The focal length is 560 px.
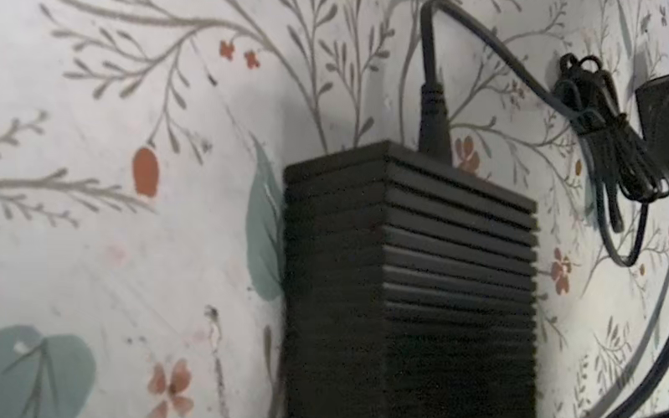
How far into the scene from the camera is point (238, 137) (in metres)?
0.119

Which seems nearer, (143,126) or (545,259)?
(143,126)

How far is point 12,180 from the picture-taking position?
8.2 centimetres

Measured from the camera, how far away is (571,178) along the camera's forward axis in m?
0.254

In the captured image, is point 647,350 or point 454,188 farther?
point 647,350

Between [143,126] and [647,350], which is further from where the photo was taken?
[647,350]

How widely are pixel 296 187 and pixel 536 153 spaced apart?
138mm

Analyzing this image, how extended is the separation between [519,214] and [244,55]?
7.7 centimetres

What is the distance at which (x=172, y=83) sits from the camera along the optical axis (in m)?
0.108

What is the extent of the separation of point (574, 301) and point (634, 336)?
0.074 m

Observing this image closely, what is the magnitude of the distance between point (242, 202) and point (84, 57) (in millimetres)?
40

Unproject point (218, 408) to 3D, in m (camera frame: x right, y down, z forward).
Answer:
(-0.023, 0.036, 0.105)

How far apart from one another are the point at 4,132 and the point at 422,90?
0.390ft

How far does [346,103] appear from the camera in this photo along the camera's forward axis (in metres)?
0.148

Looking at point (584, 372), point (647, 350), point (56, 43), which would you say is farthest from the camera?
point (647, 350)

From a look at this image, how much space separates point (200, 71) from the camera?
11.4cm

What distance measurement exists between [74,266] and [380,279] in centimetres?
5.5

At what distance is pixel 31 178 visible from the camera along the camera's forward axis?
85mm

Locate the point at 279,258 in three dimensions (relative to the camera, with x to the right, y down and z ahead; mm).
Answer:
(-13, 11, 123)

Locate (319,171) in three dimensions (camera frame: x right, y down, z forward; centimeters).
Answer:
(-0.4, -0.7, 12.0)

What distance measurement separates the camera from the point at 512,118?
0.219 m

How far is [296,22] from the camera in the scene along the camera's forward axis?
0.451ft

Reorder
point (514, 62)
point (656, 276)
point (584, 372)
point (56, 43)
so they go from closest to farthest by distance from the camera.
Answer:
point (56, 43), point (514, 62), point (584, 372), point (656, 276)
